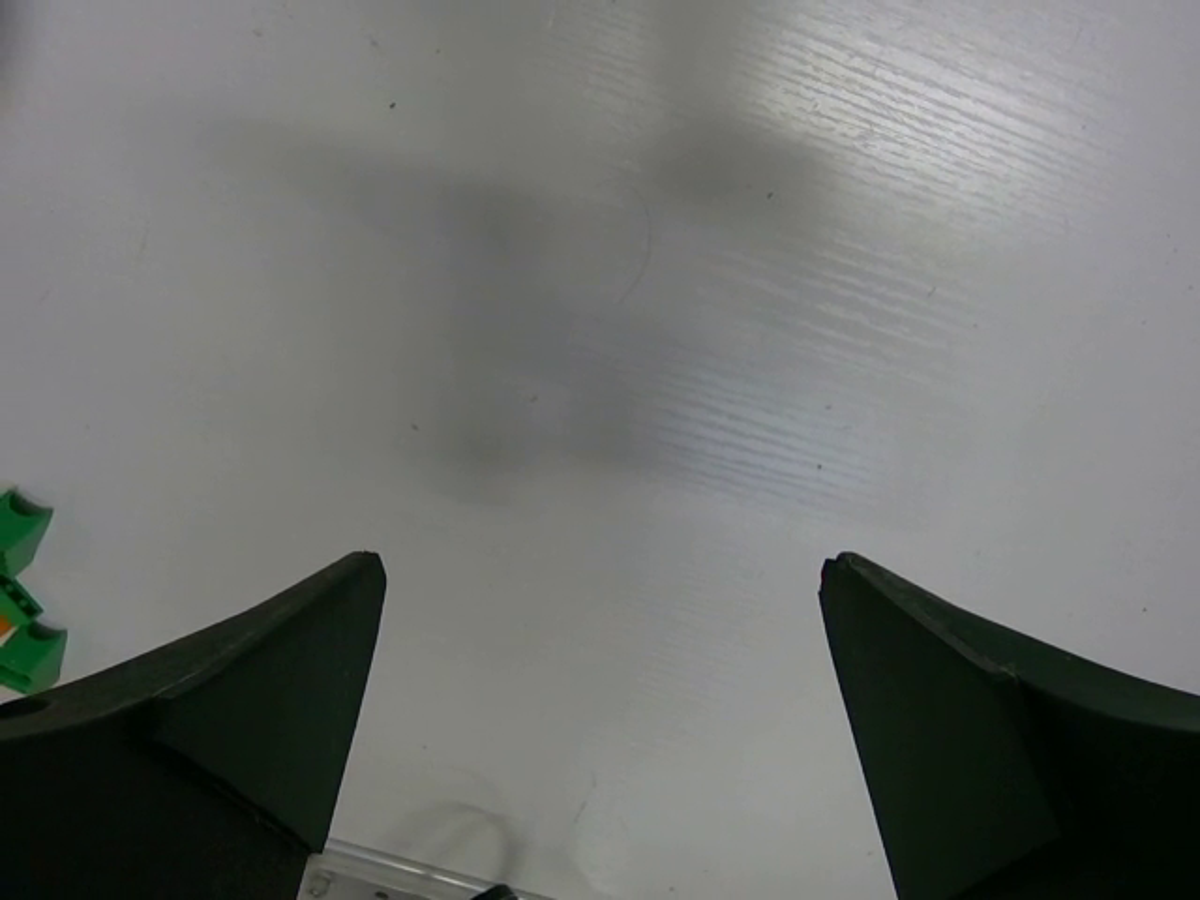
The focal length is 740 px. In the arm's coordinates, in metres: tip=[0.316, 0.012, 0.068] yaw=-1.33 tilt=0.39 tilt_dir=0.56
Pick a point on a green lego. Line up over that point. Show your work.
Green lego: pixel (23, 520)
Going straight down, the gripper lands at: (638, 398)
Error right in the image ≈ -0.222 m
Error up in the image ≈ -0.055 m
Image right, in the arm's axes = (cos(yaw), sin(yaw)) = (cos(-1.33), sin(-1.33)) = (0.238, -0.971)
Image up, in the arm's axes = (-sin(yaw), cos(yaw)) = (0.971, 0.238)
Move = error right × image right + error up × image up = -0.222 × (0.238, -0.971) + (-0.055) × (0.971, 0.238) = (-0.106, 0.202) m
New position = tip + move = (0.316, 0.012) + (-0.106, 0.202) = (0.210, 0.214) m
Distance to move = √((-0.106)² + 0.202²) = 0.228 m
Lined up before moving (within 0.02 m)? 0.228 ≥ 0.02, so no
